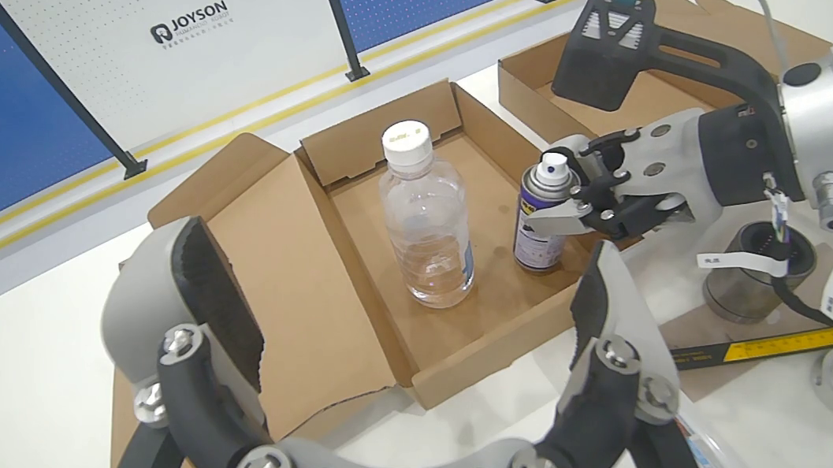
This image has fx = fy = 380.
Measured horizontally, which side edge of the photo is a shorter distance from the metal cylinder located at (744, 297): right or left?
Right.
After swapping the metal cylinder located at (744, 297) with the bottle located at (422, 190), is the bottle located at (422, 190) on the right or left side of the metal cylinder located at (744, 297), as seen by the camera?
Right.
